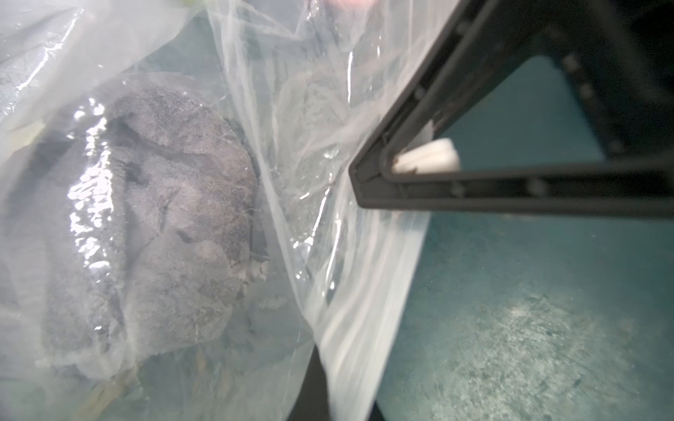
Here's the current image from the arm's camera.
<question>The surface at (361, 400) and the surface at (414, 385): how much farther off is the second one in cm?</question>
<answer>About 10.8 centimeters</answer>
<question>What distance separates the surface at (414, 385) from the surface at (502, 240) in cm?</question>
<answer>About 12.3 centimeters</answer>
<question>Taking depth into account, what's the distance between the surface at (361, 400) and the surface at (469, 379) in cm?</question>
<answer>About 15.0 centimeters</answer>
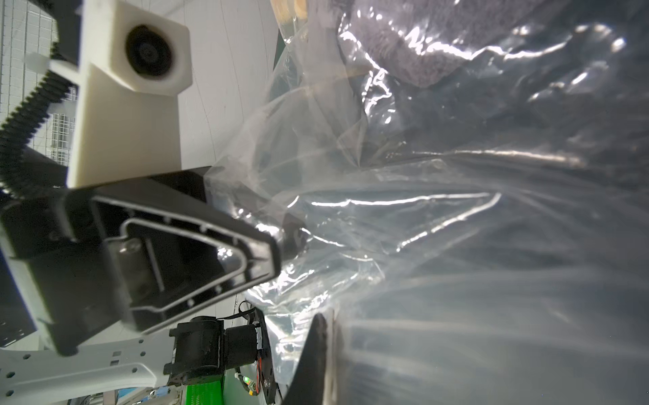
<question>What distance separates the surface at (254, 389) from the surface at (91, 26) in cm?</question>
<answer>About 50.5 centimeters</answer>
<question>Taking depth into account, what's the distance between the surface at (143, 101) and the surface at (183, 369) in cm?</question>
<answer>About 37.8 centimeters</answer>
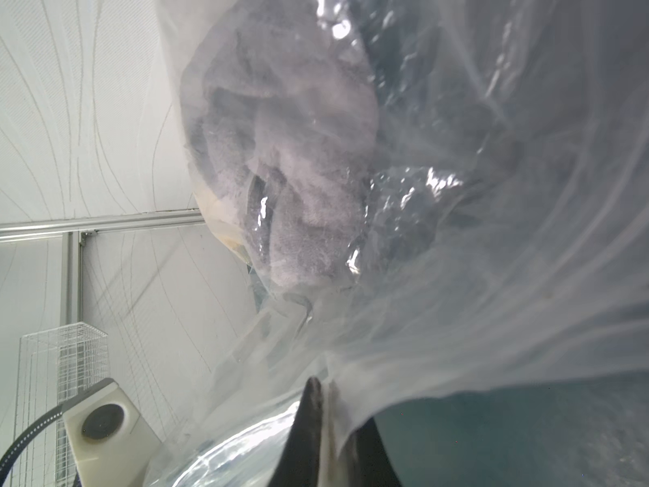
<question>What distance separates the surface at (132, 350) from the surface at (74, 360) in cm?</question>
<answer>About 10.2 centimeters</answer>
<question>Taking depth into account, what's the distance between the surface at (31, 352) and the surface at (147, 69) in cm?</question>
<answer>About 58.3 centimeters</answer>
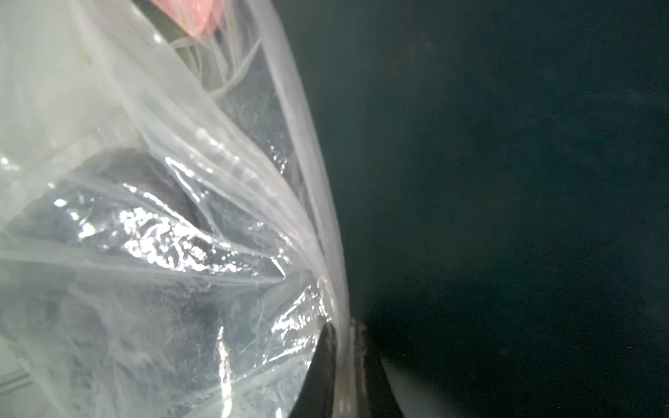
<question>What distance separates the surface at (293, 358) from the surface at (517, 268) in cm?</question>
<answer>About 9.4 centimeters</answer>
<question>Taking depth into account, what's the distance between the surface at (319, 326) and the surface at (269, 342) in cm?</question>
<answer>About 2.6 centimeters</answer>
